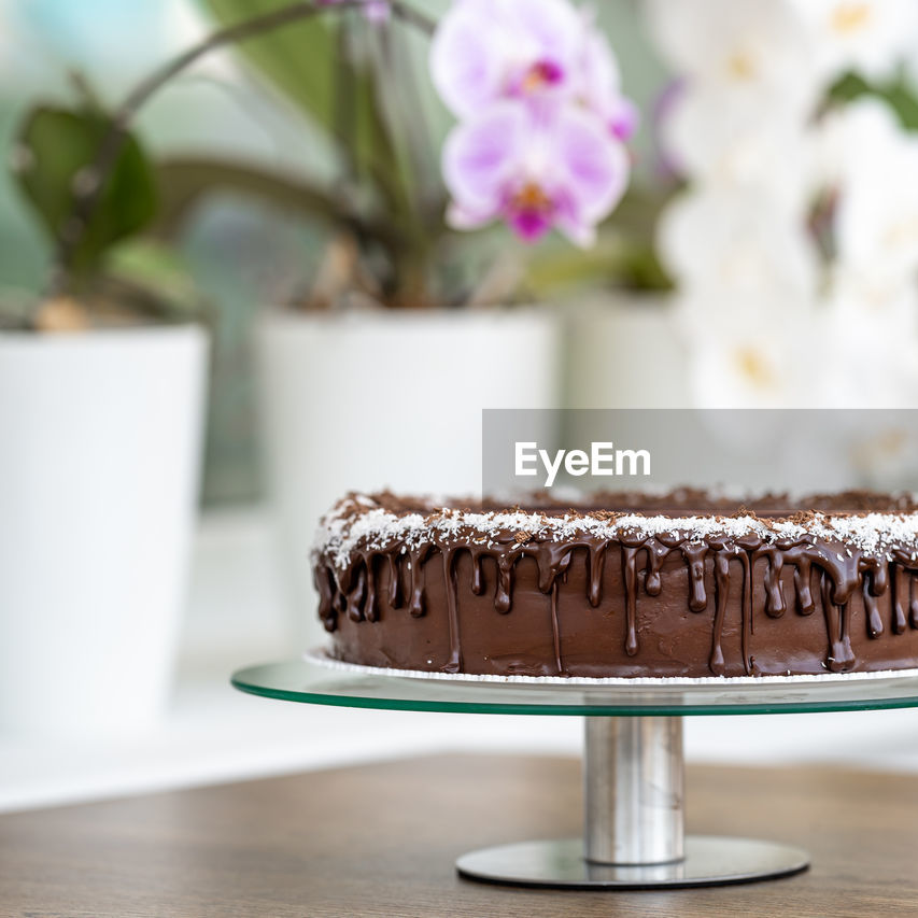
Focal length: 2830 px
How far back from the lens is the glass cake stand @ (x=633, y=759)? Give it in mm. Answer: ~1039 mm
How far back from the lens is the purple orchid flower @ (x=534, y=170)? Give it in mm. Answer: ~1194 mm
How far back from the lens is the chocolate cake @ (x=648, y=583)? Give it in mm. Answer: ~981 mm
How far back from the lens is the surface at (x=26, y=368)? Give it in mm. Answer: ~1322 mm
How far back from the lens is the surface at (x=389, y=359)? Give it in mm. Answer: ~1485 mm
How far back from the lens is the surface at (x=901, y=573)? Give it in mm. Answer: ~1016 mm
